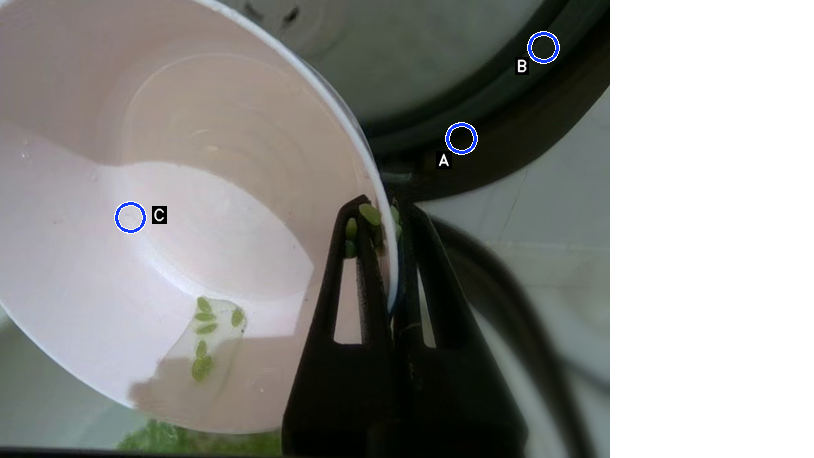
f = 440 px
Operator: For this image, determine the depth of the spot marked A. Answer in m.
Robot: 0.199
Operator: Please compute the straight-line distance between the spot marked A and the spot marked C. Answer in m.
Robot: 0.156
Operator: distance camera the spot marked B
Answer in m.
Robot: 0.159
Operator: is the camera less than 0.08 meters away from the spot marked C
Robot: no
